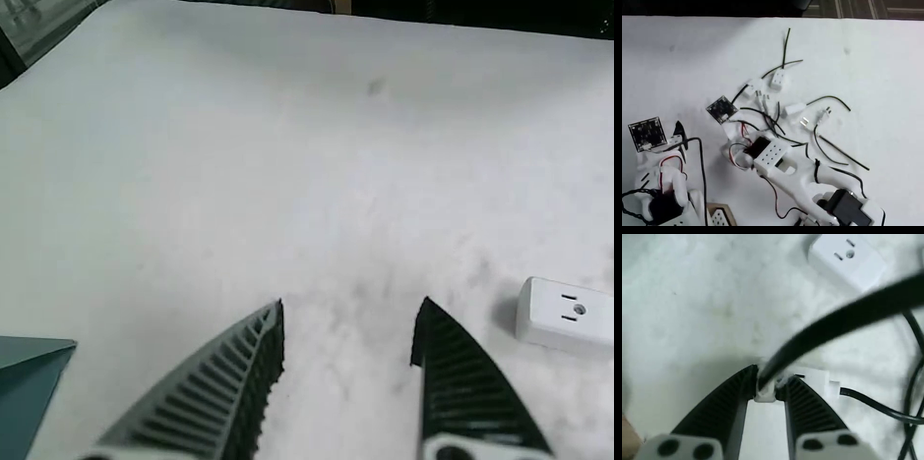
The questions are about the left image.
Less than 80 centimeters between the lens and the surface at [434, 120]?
yes
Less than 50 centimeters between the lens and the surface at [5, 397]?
yes
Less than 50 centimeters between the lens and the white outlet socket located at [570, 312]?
yes
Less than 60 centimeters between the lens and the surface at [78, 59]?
yes
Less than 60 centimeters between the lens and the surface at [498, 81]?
yes
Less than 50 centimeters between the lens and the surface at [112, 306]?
yes
